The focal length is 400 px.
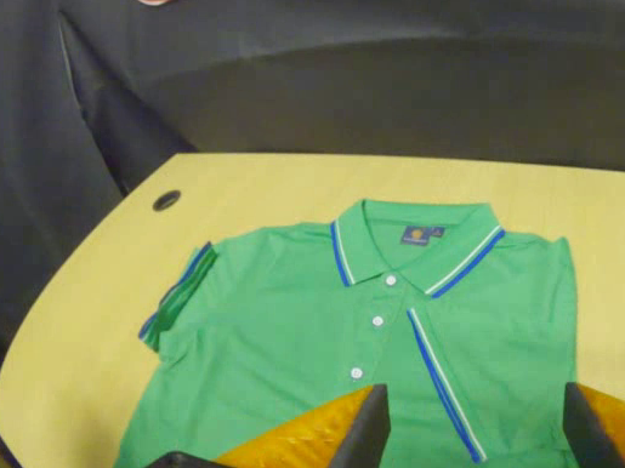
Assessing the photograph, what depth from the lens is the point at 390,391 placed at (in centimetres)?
24.8

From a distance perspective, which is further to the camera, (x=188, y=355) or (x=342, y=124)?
(x=342, y=124)

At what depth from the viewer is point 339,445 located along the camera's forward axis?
10.4 centimetres

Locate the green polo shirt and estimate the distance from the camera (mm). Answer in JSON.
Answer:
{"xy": [373, 325], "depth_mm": 302}

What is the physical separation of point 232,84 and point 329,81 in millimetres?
175

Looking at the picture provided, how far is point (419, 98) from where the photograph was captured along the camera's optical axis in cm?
43.1

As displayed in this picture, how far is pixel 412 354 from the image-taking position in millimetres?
269

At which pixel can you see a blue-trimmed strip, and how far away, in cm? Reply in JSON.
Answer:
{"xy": [441, 387], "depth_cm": 23.7}

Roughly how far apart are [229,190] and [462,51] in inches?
15.13

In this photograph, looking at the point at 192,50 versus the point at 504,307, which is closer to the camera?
the point at 504,307

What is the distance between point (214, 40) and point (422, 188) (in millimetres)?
404

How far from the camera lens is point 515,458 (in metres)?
0.176

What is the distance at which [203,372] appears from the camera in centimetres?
31.0

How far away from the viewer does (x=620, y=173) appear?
0.357m

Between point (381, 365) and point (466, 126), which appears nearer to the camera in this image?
point (381, 365)

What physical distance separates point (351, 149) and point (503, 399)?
1.412 ft

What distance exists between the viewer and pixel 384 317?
0.306 metres

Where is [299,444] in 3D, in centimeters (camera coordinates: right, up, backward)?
(-1.1, -7.2, -10.6)

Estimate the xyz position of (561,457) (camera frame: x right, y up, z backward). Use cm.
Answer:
(13.0, -15.8, -16.2)
